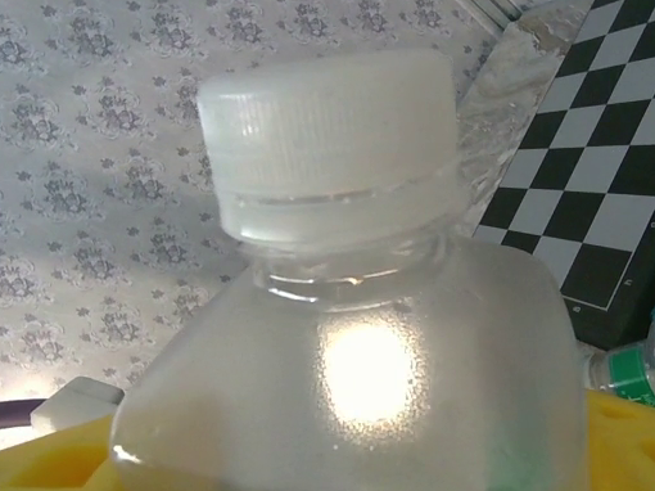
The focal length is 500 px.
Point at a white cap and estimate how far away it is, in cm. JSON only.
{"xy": [331, 151], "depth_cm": 7.2}
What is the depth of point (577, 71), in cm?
44.7
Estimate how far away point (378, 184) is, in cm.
7.5
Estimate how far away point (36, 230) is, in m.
0.573
